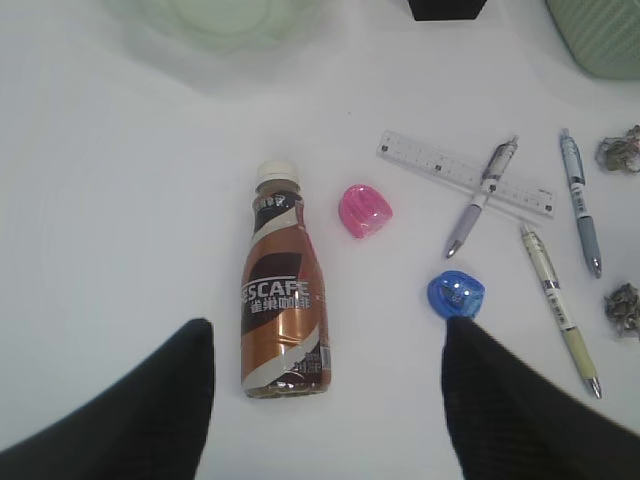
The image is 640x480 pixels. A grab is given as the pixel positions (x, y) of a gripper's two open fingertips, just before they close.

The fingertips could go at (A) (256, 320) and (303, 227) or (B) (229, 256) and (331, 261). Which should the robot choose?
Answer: B

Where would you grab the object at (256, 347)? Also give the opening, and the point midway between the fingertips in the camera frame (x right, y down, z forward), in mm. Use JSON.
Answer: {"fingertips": [[225, 271], [333, 271]], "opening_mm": 76, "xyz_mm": [-28, 33, 345]}

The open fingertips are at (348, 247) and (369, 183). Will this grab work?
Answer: Yes

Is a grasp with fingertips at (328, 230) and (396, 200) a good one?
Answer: Yes

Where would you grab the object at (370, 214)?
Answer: [[330, 191], [393, 235]]

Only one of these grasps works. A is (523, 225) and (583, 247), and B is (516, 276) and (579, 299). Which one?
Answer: B

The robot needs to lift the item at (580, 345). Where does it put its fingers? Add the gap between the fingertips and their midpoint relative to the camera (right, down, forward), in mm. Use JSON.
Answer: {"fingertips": [[539, 311], [572, 304]], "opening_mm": 32, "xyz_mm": [193, 69, 407]}

